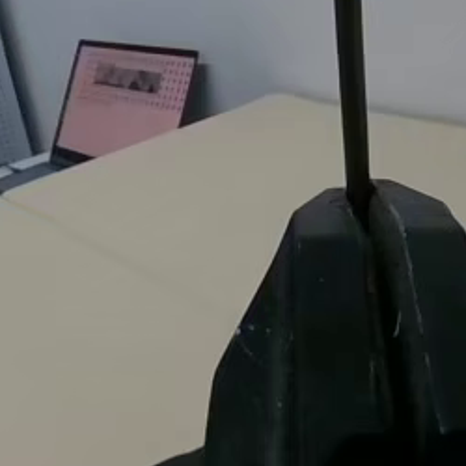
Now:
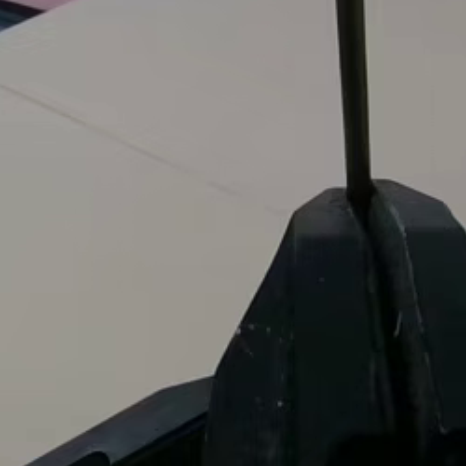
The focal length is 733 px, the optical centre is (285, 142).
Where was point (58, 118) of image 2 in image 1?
[100, 253]
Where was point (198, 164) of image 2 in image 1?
[227, 301]
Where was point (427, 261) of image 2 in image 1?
on the gripper
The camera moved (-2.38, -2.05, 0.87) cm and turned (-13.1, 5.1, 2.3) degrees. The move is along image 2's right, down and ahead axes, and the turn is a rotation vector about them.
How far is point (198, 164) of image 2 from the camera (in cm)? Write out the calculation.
Same point in image 1: (227, 301)
Lens distortion: small
With the camera's turn undone = (227, 301) rotated by (13.1, -5.1, -2.3) degrees = (166, 135)
Shift in x = 166 - 198 = -32 px
Pixels from centre = 166 - 285 = -119 px
Depth = (focal length * move right - pixels from centre * move ahead) / shift = (733 * (-2.38) - (-119) * 0.87) / (-32) = (-1744.54 - (-103.53)) / (-32) = -1641.01 / (-32) = 51.3 cm
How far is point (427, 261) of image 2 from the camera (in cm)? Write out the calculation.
Same point in image 1: it moves with the camera, so can't triangulate
Depth by eye ~ 7.3 cm
